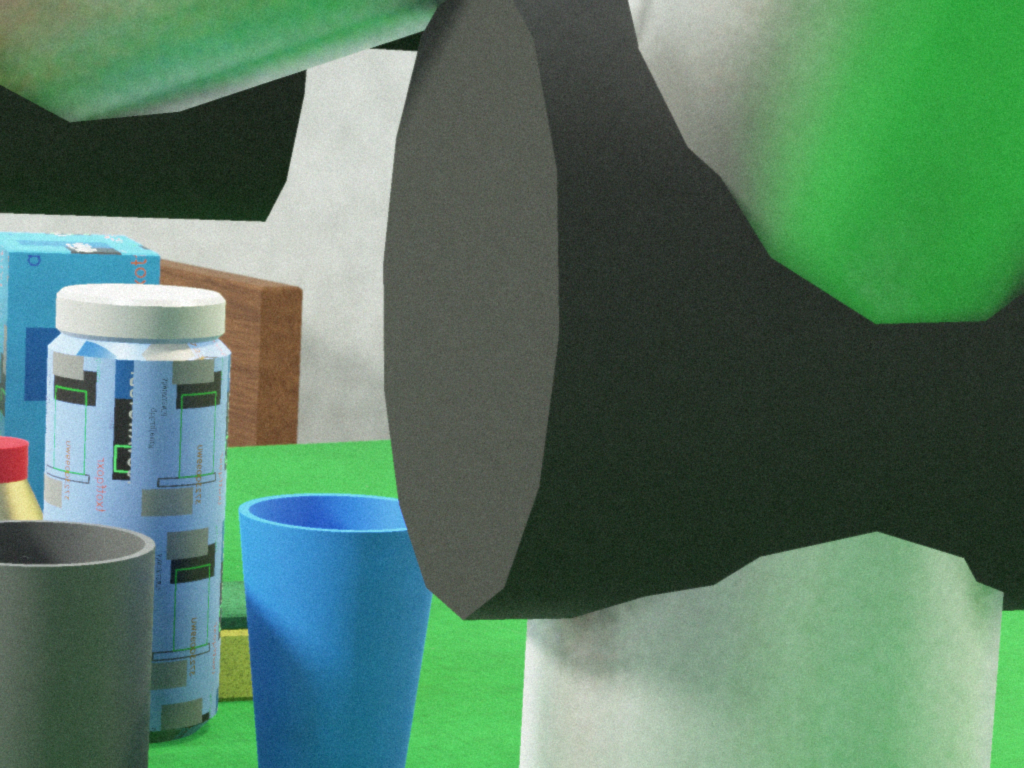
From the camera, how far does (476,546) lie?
1.172 ft

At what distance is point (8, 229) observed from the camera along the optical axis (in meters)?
3.45

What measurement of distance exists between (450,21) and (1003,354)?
0.10 metres

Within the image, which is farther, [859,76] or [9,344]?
[9,344]

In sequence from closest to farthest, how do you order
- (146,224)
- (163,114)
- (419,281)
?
(419,281)
(163,114)
(146,224)

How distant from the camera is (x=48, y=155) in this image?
1.499 ft

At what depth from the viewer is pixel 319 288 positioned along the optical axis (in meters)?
3.57

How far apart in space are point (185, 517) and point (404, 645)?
0.10 m

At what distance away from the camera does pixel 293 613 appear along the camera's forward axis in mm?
746

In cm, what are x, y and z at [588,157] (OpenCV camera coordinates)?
(1.0, -3.1, 32.5)

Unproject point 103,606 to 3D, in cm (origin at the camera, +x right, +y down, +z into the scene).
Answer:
(-12.3, 6.7, 72.0)

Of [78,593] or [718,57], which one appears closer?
[718,57]

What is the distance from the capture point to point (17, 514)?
87.8 cm

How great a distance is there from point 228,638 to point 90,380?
0.13 m

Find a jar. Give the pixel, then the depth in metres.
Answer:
(149, 463), 0.800 metres

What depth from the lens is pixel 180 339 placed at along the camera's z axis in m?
0.80

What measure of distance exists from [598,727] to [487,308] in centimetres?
6.7

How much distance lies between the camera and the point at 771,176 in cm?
32.3
